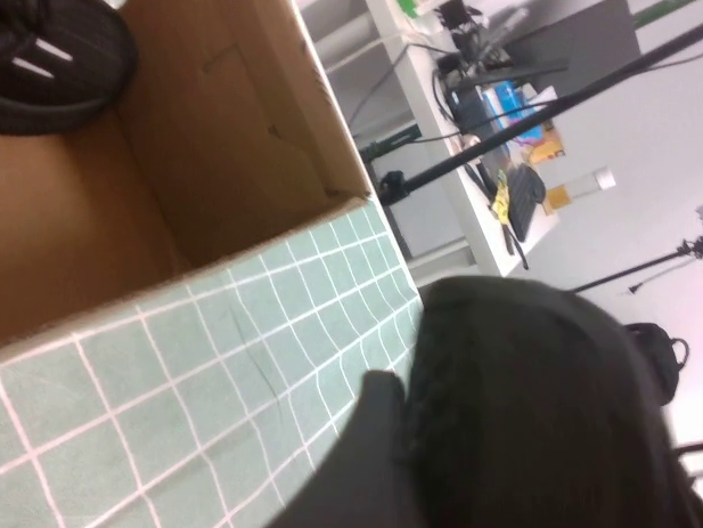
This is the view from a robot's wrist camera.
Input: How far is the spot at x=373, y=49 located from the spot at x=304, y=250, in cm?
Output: 73
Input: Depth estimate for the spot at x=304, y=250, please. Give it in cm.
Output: 54
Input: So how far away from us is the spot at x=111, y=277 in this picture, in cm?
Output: 35
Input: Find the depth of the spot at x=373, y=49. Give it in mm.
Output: 1174
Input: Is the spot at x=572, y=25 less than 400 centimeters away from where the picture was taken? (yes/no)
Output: yes
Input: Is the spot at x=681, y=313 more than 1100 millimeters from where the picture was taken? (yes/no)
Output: yes
